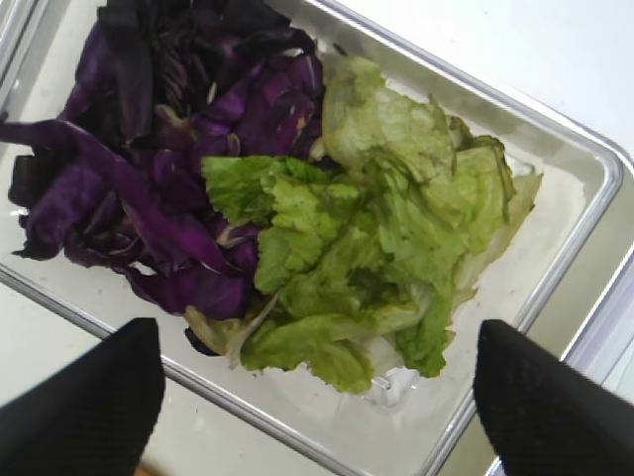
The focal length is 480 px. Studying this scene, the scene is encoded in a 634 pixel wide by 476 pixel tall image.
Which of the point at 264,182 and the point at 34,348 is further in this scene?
the point at 34,348

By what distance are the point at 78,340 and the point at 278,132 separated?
0.446 feet

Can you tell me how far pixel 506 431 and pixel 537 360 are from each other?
1.9cm

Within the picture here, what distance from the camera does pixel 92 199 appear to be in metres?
0.192

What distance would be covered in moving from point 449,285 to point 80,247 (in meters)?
0.142

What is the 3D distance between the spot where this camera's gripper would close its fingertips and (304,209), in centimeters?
5.3

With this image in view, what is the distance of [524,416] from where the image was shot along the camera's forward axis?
0.095 meters

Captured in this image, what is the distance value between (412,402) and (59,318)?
6.42 inches

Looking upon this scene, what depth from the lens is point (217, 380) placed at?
21.9 centimetres

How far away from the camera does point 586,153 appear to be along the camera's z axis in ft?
0.596

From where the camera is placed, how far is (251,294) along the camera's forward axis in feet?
0.621

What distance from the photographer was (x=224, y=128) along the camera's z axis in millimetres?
184

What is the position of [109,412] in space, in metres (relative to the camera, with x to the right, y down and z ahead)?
(-0.040, 0.036, 0.093)

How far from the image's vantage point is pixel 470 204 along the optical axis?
176 mm

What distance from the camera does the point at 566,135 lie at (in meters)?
0.181

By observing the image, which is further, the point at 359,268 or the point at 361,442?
the point at 361,442

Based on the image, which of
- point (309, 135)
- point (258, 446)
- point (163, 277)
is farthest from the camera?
point (258, 446)

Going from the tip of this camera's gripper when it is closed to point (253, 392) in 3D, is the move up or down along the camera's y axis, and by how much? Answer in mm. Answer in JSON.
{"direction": "down", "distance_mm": 43}

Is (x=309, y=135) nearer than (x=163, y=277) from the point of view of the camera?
Yes

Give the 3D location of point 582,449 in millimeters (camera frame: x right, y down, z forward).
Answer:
(40, 35, 75)

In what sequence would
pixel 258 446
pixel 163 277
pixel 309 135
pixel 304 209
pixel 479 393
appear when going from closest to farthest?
pixel 479 393, pixel 304 209, pixel 309 135, pixel 163 277, pixel 258 446

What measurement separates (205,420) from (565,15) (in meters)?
0.229

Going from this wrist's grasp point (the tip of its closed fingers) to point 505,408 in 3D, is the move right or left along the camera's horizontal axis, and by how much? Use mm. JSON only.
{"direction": "right", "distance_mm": 39}

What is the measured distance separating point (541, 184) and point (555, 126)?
0.085ft

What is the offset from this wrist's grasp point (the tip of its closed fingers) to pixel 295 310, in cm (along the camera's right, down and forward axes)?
(-0.8, -0.2, 5.2)

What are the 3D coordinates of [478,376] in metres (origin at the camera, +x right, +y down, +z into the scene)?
(0.038, 0.037, 0.117)

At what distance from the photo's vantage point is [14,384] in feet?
0.745
